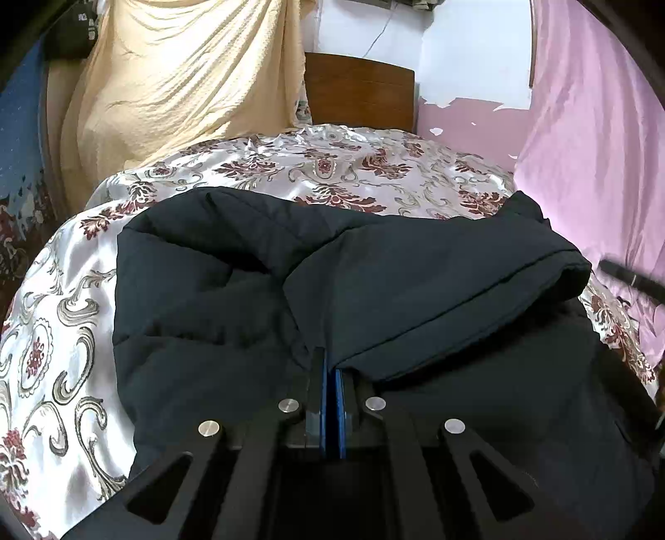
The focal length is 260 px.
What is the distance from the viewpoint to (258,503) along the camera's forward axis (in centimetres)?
3.8

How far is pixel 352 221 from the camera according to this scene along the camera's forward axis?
16.6cm

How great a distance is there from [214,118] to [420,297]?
995mm

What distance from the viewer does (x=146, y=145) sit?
24.85 inches

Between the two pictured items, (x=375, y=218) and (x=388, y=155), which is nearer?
(x=375, y=218)

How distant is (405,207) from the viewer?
1.441 ft

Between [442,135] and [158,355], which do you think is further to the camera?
[442,135]

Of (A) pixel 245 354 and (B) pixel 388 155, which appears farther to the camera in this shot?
(B) pixel 388 155

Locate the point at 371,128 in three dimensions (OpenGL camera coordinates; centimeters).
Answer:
(25.9, 97.2, -131.0)

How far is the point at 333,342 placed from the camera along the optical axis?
0.375ft

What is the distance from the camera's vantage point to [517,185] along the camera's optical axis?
1.862 ft

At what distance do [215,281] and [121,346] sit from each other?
0.251 feet

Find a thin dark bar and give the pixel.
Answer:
[631,281]

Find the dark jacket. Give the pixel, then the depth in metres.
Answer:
[257, 299], 0.149 metres

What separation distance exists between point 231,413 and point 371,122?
162.3 cm

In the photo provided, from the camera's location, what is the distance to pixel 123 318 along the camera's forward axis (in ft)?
0.387

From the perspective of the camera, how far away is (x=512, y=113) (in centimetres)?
70.0

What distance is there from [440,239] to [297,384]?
0.356 feet

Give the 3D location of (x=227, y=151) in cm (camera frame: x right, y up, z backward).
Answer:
(-28.2, 38.3, -59.5)
